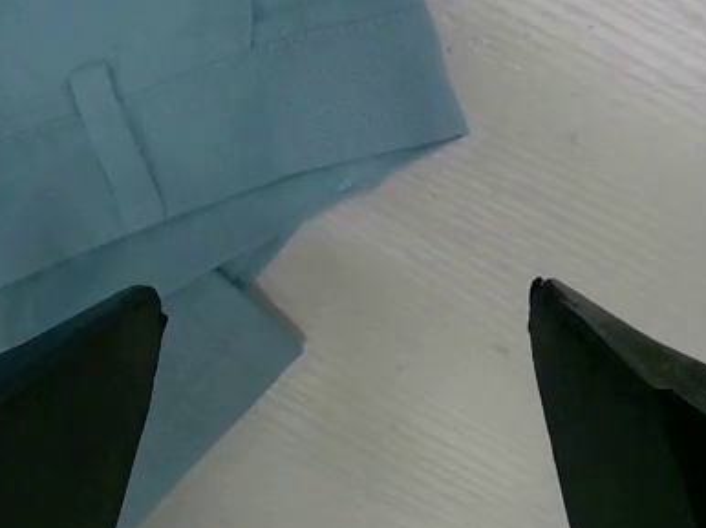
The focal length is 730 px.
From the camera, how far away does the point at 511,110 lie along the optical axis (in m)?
0.23

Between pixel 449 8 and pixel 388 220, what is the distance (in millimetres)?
71

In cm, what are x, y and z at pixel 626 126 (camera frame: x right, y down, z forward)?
(9.0, -4.5, 23.2)

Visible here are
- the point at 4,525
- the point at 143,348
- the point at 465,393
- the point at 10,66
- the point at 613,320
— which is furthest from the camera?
the point at 465,393

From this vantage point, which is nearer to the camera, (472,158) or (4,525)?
(4,525)

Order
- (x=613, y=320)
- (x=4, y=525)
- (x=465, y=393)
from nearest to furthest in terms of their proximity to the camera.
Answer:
1. (x=4, y=525)
2. (x=613, y=320)
3. (x=465, y=393)

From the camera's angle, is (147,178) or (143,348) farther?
(147,178)

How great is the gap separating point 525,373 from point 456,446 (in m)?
0.04

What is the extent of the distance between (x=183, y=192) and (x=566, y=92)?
128 mm

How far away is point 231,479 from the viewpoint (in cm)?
26.5

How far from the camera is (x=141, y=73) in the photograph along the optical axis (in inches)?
8.87

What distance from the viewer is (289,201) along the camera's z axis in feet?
0.76

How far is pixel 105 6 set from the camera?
8.66 inches

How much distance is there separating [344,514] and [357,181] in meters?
0.12

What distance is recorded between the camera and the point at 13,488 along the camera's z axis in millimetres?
93

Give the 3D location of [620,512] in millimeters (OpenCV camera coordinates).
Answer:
(36, 34, 100)

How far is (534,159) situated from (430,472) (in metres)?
0.12

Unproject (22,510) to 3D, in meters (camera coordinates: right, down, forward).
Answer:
(-0.042, 0.031, 0.095)

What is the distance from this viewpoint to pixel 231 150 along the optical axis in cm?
22.9

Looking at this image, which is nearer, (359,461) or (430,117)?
(430,117)

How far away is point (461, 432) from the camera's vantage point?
25.9cm

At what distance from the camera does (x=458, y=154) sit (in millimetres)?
236

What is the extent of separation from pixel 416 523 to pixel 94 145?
17.2 centimetres
